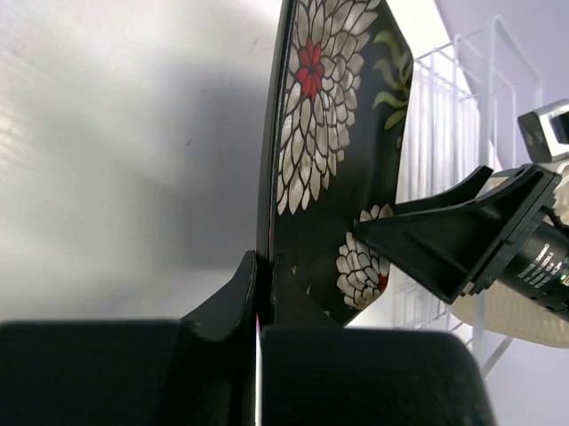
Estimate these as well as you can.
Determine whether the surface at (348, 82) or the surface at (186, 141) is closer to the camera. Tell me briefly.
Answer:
The closer one is the surface at (348, 82).
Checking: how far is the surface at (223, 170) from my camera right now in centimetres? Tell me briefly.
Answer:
Approximately 25.4 cm.
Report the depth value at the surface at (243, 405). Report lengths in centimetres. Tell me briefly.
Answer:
Approximately 7.0 cm.
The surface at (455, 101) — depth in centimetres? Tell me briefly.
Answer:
It's about 59.1 cm away.
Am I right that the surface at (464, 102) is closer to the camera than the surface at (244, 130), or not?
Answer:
Nope
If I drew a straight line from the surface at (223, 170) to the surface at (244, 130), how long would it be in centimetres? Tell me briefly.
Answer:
I'd say 3.7 cm.
